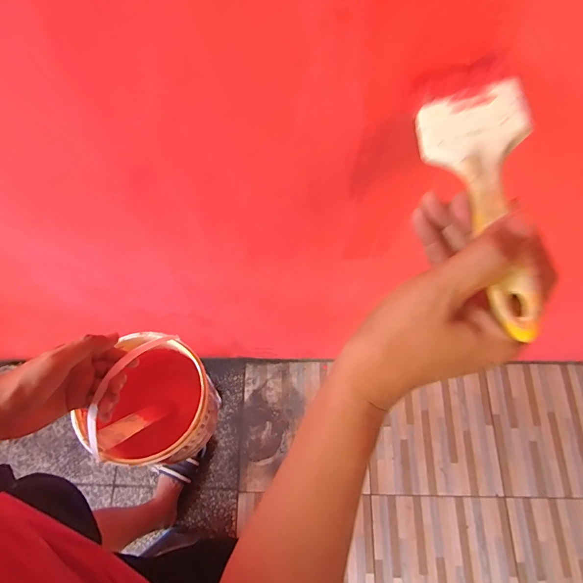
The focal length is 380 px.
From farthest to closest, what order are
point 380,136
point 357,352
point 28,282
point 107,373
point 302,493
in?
1. point 28,282
2. point 107,373
3. point 380,136
4. point 302,493
5. point 357,352

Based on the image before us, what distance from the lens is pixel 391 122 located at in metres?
0.32

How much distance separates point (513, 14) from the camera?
0.24 metres

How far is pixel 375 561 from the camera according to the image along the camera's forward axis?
1142 mm

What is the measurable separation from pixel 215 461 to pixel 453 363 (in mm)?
1180

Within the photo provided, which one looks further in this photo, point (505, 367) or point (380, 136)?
point (505, 367)

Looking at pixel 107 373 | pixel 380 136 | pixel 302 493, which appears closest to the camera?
pixel 302 493

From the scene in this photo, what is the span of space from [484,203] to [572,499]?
144.0 centimetres

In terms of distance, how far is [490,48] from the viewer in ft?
0.85

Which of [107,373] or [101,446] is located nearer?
[107,373]

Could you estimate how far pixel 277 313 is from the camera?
2.655ft

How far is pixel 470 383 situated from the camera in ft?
4.31

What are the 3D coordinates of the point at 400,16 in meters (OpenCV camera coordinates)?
(0.069, -0.173, 0.241)

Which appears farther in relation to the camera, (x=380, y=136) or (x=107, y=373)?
(x=107, y=373)

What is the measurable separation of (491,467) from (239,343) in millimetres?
902

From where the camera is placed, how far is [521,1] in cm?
23.2

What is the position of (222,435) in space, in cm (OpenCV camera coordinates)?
(-22.6, 47.1, 125.1)

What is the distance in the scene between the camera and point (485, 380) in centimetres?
131.8

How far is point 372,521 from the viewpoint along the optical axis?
118.2cm

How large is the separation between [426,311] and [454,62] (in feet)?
0.62

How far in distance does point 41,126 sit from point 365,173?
292 mm

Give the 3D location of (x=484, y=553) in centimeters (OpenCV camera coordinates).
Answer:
(58.1, 78.8, 115.2)

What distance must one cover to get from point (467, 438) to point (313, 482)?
1228mm
